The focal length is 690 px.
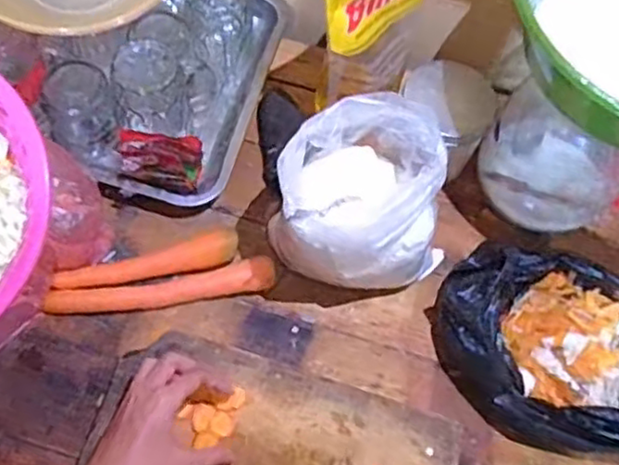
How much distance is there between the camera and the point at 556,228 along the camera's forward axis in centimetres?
69.1

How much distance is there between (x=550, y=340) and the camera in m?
0.662

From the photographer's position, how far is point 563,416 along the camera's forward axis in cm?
61.0

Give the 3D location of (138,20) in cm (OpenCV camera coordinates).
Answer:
(-16.8, -20.8, 65.2)

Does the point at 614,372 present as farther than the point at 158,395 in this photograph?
Yes

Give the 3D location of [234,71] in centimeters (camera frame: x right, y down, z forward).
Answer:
(-8.1, -17.2, 72.1)

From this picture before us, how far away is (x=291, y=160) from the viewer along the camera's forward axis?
551 mm

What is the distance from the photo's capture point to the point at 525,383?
0.632 m

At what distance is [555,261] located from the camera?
67.5 centimetres

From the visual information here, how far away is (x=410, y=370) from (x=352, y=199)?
0.166m

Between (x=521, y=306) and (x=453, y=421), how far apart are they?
13.4 centimetres

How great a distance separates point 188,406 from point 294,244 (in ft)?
0.605

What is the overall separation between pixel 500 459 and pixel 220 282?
28.9 centimetres

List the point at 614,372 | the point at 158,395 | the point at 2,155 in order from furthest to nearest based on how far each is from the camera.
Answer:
the point at 614,372 → the point at 2,155 → the point at 158,395

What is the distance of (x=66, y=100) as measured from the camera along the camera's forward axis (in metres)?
0.657

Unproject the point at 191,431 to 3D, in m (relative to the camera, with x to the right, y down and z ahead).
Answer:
(-0.098, 0.163, 0.581)

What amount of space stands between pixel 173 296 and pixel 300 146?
0.196 m

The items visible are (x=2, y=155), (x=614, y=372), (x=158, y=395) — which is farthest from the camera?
(x=614, y=372)

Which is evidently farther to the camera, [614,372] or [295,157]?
[614,372]

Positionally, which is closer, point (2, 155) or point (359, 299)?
point (2, 155)

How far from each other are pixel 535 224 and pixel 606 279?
3.19 inches

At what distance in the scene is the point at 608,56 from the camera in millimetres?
556

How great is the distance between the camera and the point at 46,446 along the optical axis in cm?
59.2
